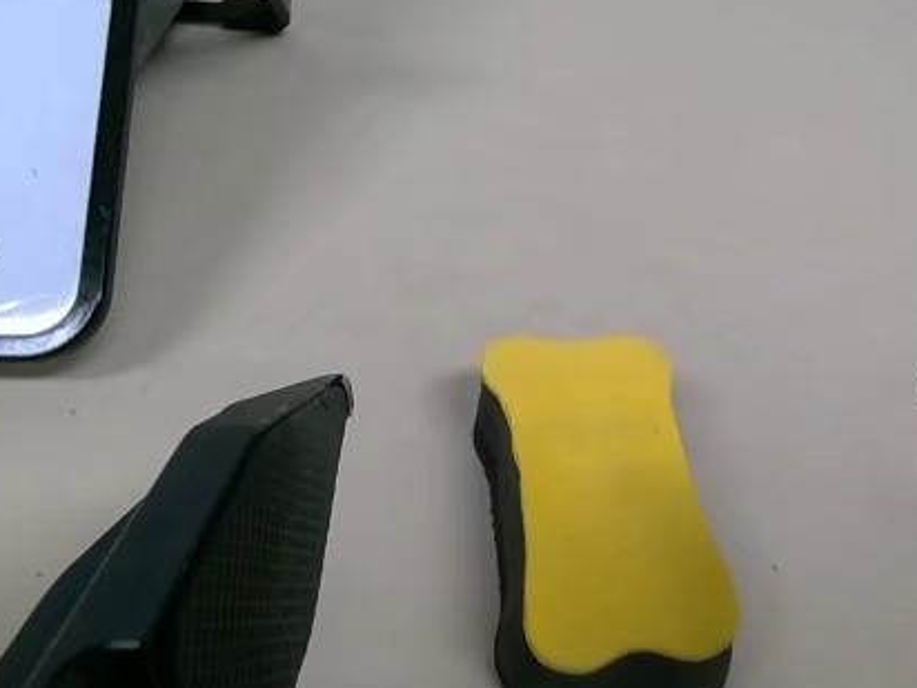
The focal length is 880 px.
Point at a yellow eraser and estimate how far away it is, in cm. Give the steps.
Position in the image: (617, 593)
Endpoints: (495, 533), (701, 513)
Span in pixels = sqrt((701 - 495)^2 + (533 - 513)^2) = 207 px
Physical span ≈ 3.5 cm
Distance = focal length * physical span / span in pixels = 880 * 3.5 / 207 = 14.9 cm
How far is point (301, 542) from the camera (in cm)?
8.6
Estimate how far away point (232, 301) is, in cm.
19.9
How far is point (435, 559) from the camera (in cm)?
15.7
